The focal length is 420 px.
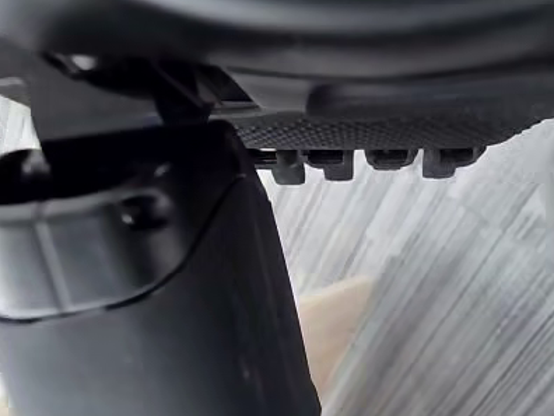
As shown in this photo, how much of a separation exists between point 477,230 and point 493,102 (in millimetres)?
641

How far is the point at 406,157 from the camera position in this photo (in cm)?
10.3

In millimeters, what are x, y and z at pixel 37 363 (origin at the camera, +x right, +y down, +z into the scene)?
(-29, 19, 53)

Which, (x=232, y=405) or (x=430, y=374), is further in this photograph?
(x=430, y=374)

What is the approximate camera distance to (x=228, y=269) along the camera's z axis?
2.22 inches

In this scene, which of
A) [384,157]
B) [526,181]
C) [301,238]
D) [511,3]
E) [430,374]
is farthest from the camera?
[301,238]

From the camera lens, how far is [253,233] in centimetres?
6.2

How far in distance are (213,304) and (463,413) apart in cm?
75.5

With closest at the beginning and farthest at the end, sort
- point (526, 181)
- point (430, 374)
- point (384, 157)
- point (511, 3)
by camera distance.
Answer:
point (511, 3) → point (384, 157) → point (526, 181) → point (430, 374)

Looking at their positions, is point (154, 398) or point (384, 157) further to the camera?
point (384, 157)

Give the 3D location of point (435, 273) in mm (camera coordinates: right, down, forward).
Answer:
(265, 111, 679)

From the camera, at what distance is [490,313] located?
0.62 m

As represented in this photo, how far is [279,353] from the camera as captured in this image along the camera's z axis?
2.38 inches

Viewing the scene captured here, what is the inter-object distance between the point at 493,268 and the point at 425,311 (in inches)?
5.36

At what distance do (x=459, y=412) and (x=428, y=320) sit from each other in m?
0.16

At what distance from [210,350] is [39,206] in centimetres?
2.5

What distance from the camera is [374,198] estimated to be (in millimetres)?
748

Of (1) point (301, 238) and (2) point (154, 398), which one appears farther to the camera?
(1) point (301, 238)

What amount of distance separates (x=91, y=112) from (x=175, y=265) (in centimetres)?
2.2

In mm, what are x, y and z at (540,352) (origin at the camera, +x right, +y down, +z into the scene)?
(394, 215, 577)

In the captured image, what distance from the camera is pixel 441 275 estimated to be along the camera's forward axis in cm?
67.4

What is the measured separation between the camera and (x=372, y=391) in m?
0.76

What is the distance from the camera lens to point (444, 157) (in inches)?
4.00
